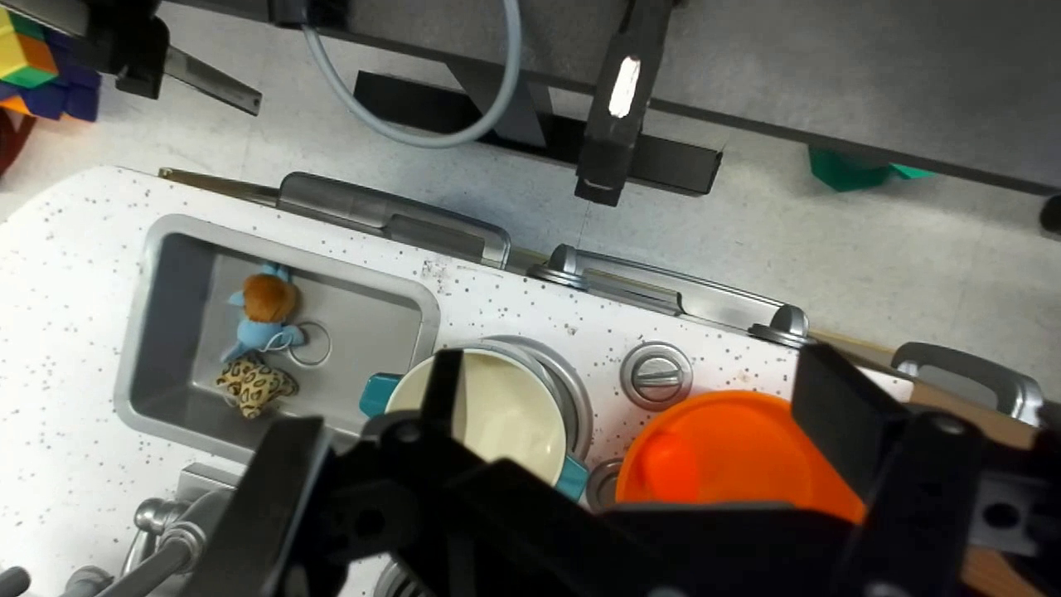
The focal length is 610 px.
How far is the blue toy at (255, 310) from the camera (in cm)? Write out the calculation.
Real size ≈ 6.6 cm
Opposite edges: (248, 278), (265, 350)
Apparent size = √((265 − 248)² + (350 − 278)²) = 74 px
Depth = focal length × real size / apparent size = 610 × 6.6 / 74 = 54.4 cm
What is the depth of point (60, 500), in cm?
53.4
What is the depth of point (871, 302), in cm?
100.1
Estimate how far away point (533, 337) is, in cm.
48.2
